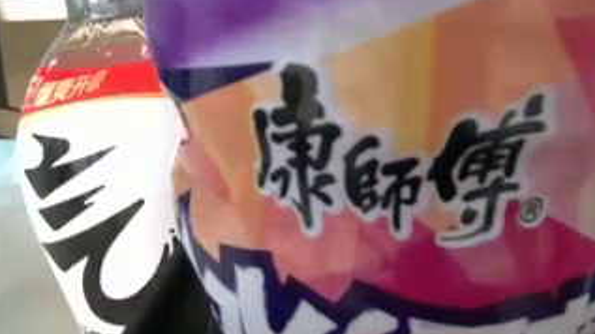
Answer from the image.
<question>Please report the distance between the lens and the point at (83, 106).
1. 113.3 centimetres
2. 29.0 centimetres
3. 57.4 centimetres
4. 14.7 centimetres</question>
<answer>4</answer>
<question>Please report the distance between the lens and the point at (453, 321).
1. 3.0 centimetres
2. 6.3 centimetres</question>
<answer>2</answer>
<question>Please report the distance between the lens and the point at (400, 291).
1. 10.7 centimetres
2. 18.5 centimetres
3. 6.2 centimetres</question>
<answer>3</answer>
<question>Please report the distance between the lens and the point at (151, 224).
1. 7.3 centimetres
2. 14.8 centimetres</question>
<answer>2</answer>
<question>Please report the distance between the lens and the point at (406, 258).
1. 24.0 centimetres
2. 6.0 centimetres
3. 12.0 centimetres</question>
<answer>2</answer>
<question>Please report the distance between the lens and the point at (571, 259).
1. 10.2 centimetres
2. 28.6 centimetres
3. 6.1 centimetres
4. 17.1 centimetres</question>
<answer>3</answer>
